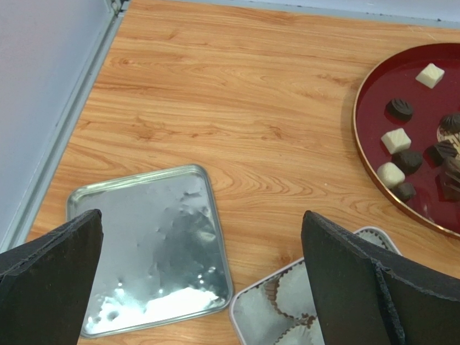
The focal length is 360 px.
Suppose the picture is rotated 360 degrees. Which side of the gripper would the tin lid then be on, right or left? left
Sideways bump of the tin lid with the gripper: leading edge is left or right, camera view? left
